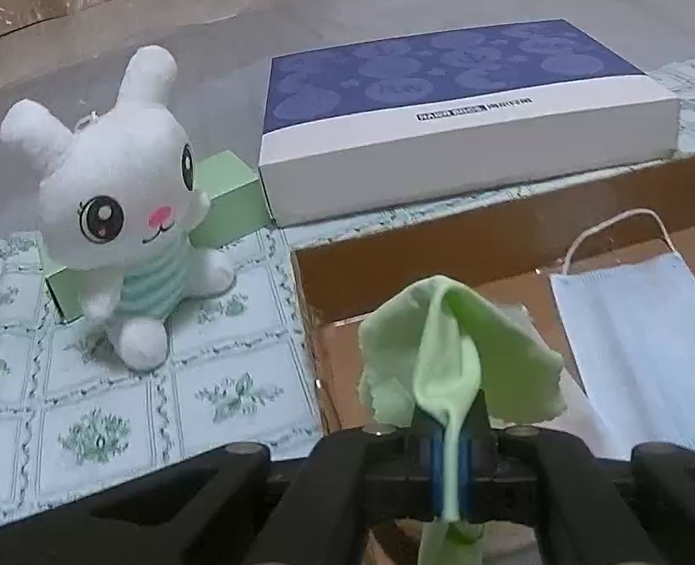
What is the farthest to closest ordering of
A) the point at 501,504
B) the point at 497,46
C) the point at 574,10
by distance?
the point at 574,10 → the point at 497,46 → the point at 501,504

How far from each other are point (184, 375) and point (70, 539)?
33.4 cm

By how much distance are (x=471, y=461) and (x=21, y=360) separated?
41.6 cm

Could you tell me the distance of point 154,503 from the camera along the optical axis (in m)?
0.08

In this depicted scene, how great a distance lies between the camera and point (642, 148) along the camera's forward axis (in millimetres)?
483

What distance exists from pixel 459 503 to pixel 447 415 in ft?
0.07

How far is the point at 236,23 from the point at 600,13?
61.1 centimetres

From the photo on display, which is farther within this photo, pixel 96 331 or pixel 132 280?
pixel 96 331

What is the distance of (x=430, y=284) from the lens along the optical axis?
0.441 feet

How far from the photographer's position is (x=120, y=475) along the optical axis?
33.3 cm

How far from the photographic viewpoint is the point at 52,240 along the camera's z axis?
0.34m

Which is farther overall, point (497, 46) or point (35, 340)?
point (497, 46)

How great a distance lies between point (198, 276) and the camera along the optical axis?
17.24 inches

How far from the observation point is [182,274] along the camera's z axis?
1.383ft

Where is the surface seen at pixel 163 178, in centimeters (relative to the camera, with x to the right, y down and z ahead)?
(-11.4, -6.2, 36.7)

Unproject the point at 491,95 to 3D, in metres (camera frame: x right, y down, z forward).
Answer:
(0.121, -0.160, 0.505)

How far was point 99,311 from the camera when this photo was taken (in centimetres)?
37.3

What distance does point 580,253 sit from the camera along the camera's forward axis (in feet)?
1.32

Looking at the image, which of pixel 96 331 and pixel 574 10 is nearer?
pixel 96 331

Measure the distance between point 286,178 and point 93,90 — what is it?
58.0cm

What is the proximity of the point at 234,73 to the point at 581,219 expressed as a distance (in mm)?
546

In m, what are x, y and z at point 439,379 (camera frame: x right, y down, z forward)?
(0.019, 0.020, 0.127)

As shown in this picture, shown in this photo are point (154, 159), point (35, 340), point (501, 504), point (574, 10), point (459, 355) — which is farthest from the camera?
point (574, 10)
